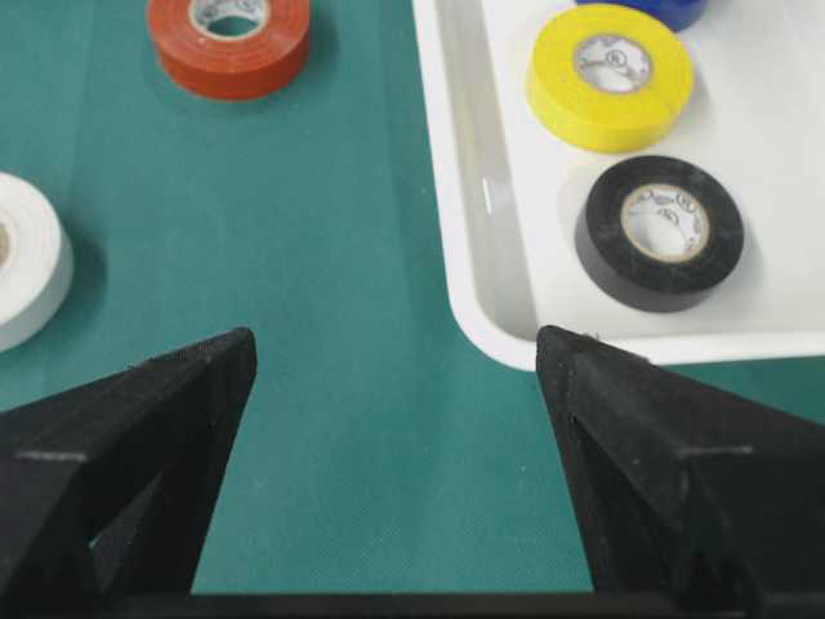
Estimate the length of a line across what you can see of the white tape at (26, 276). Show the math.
Actual size ≈ 5.9 cm
Opposite edges: (37, 188), (37, 333)
Size in the image = 333 − 188 = 145 px
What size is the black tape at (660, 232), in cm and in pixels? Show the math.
Actual size ≈ 6.5 cm
Opposite edges: (601, 176), (712, 288)
Size in the image = √((712 − 601)² + (288 − 176)²) = 158 px
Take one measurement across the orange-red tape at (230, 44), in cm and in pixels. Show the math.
Actual size ≈ 6.7 cm
Opposite edges: (157, 50), (308, 50)
Size in the image = 308 − 157 = 151 px
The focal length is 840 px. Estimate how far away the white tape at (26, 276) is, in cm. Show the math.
Distance = focal length × actual size ÷ size in the image = 840 × 5.9 ÷ 145 = 34.2 cm
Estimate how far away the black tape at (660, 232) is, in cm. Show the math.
Distance = focal length × actual size ÷ size in the image = 840 × 6.5 ÷ 158 = 34.6 cm
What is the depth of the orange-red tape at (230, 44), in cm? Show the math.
Distance = focal length × actual size ÷ size in the image = 840 × 6.7 ÷ 151 = 37.3 cm
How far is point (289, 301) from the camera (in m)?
0.339
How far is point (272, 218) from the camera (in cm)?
35.6
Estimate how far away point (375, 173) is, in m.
0.369
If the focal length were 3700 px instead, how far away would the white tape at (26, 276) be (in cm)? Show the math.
Distance = focal length × actual size ÷ size in the image = 3700 × 5.9 ÷ 145 = 150.6 cm
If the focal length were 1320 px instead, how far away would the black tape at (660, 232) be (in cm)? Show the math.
Distance = focal length × actual size ÷ size in the image = 1320 × 6.5 ÷ 158 = 54.3 cm
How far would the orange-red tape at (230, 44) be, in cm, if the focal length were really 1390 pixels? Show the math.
Distance = focal length × actual size ÷ size in the image = 1390 × 6.7 ÷ 151 = 61.7 cm
